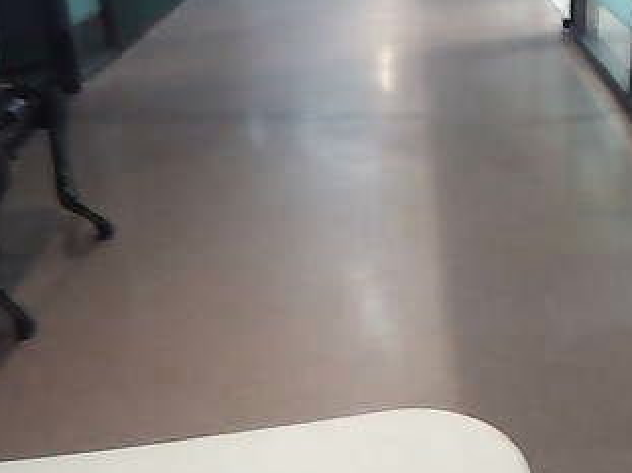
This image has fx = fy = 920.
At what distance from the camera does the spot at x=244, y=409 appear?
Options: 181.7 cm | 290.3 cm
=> 181.7 cm
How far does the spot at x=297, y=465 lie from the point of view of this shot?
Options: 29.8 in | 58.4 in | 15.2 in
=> 15.2 in
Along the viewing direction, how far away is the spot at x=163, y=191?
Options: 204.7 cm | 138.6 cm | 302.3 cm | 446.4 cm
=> 302.3 cm
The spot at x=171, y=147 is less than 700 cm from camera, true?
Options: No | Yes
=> Yes
